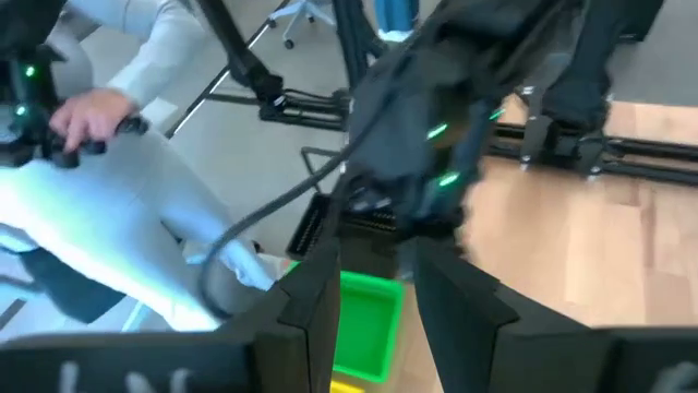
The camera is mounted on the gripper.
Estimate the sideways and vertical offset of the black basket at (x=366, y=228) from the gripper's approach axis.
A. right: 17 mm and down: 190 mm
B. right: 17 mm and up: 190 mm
A
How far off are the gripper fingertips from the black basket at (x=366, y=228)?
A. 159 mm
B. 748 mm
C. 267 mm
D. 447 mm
D
